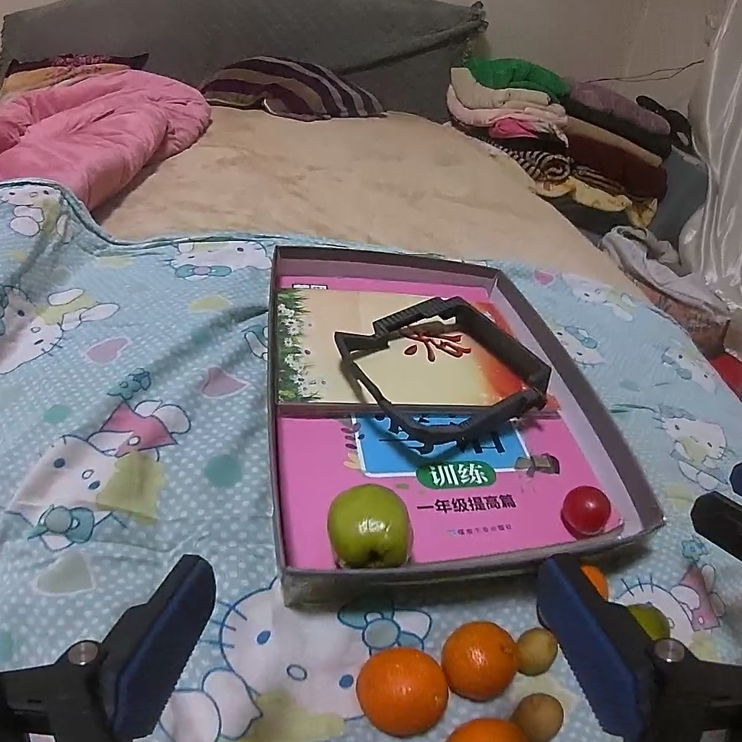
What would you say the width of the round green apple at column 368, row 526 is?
3.5 cm

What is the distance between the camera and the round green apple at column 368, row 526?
17.9 cm

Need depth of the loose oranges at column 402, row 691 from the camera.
15.6 cm

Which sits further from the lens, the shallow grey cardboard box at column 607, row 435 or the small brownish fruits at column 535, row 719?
the shallow grey cardboard box

